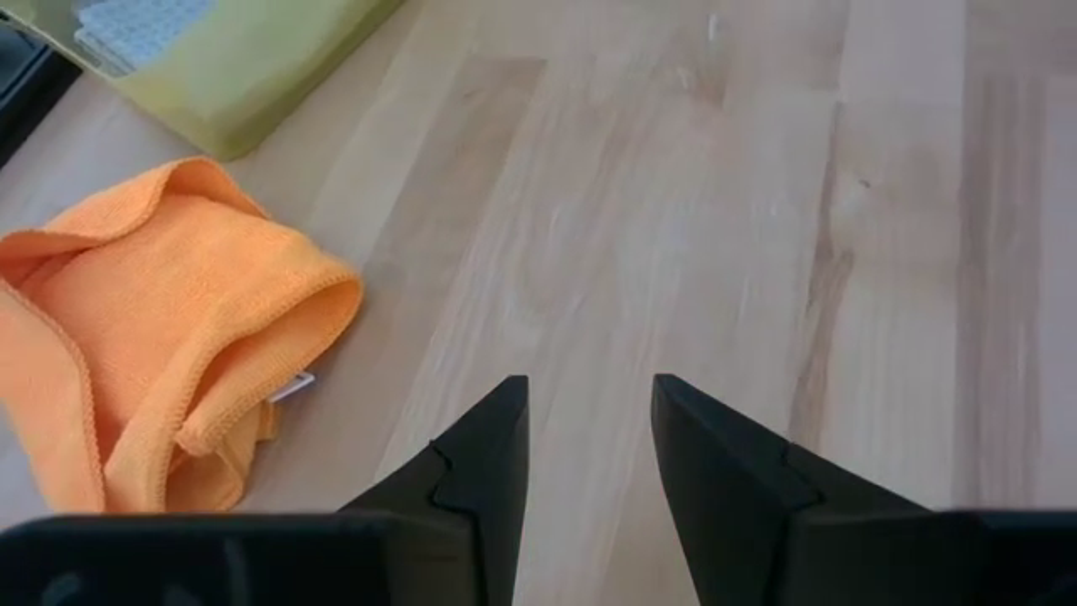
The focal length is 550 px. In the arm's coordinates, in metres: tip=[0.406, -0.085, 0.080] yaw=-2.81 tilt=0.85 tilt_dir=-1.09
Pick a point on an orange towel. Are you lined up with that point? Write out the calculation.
Orange towel: at (177, 302)
Where the gripper would land if lowered straight down: (617, 481)
Offset right in the image ≈ -0.175 m
Offset up in the image ≈ 0.072 m
Image right, in the arm's axes = (cos(yaw), sin(yaw)) = (cos(-2.81), sin(-2.81)) = (-0.946, -0.326)
Image up, in the arm's axes = (-sin(yaw), cos(yaw)) = (0.326, -0.946)
Move = offset right × image right + offset up × image up = -0.175 × (-0.946, -0.326) + 0.072 × (0.326, -0.946) = (0.189, -0.011) m
Goal = tip + move = (0.406, -0.085) + (0.189, -0.011) = (0.595, -0.096) m
Distance to move = √(0.189² + (-0.011)²) = 0.189 m
Lined up (within 0.02 m)? 0.189 ≥ 0.02, so no
